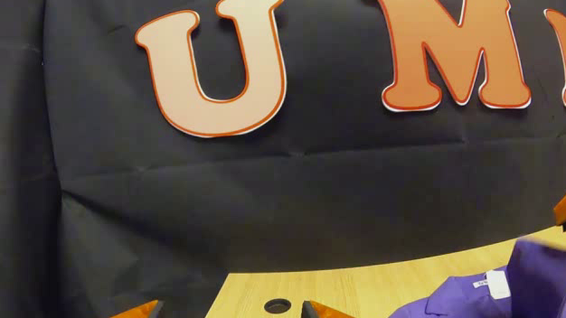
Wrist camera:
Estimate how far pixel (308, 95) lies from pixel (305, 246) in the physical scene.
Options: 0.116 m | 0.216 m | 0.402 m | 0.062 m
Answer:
0.402 m
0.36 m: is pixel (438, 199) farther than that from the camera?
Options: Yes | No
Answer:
Yes
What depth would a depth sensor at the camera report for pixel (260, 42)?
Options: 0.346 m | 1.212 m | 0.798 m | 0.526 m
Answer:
0.526 m
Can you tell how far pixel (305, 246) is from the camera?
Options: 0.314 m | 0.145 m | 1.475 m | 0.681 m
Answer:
0.681 m
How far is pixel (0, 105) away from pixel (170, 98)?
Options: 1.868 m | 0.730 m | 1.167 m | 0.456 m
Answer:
0.456 m
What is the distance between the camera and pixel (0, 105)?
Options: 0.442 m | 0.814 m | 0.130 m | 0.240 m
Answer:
0.442 m
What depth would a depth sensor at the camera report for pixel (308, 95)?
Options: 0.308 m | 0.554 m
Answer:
0.554 m
